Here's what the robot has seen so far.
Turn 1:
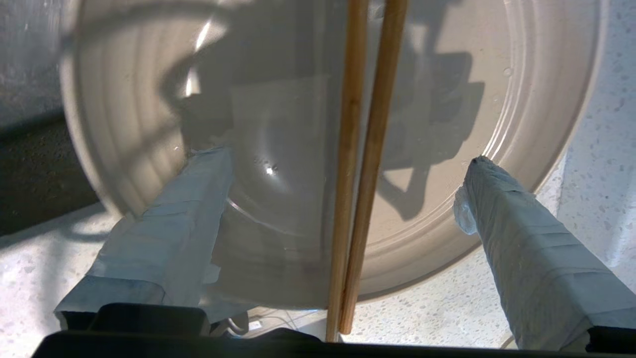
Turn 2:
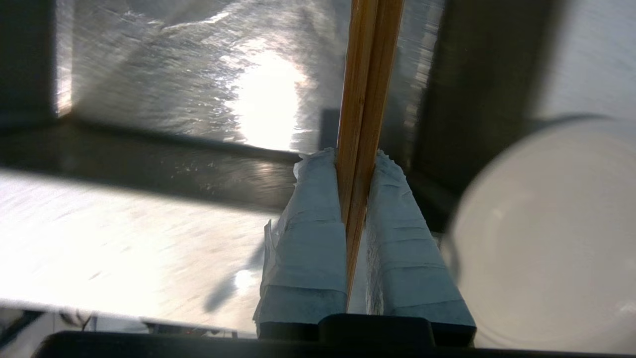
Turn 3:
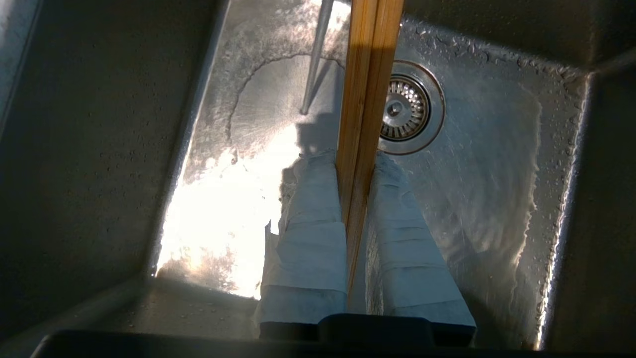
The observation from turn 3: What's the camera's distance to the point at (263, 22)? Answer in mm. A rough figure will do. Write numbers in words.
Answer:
three hundred ninety-four millimetres
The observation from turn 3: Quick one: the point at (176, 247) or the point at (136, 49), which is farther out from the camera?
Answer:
the point at (176, 247)
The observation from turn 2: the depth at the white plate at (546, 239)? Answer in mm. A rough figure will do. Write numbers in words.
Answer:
two hundred thirty-eight millimetres
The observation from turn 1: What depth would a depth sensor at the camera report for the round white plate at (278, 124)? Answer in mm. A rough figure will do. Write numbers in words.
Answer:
one hundred forty-two millimetres
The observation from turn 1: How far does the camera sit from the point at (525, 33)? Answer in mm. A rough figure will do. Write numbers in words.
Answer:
one hundred thirty-four millimetres
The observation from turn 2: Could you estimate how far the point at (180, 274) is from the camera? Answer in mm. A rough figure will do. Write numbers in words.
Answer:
two hundred forty-seven millimetres
